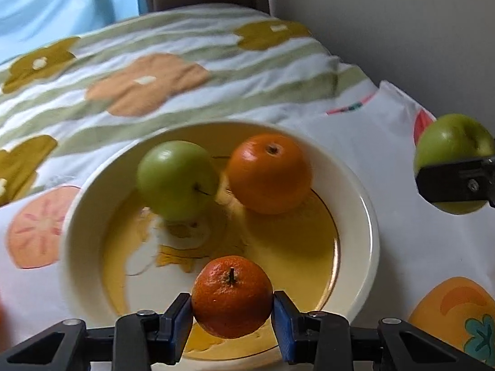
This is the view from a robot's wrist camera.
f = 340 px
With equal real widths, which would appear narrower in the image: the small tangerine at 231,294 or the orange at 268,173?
The orange
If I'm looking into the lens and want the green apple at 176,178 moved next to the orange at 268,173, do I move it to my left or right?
Left
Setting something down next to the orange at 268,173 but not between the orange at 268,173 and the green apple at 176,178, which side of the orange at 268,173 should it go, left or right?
Right
